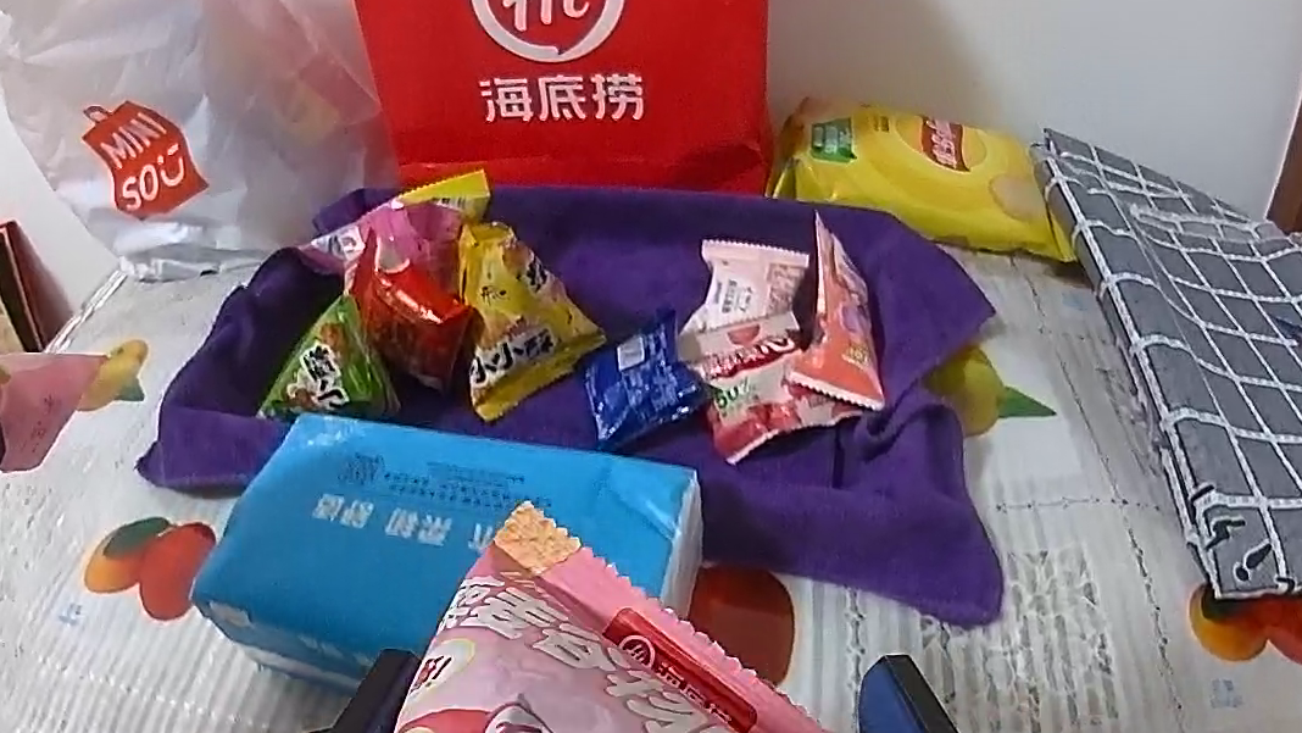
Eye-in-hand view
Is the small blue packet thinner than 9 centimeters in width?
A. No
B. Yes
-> B.
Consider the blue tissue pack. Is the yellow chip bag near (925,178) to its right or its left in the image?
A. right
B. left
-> A.
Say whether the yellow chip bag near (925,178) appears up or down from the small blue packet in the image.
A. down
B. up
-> B.
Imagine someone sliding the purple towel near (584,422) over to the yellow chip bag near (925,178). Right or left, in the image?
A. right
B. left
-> A.
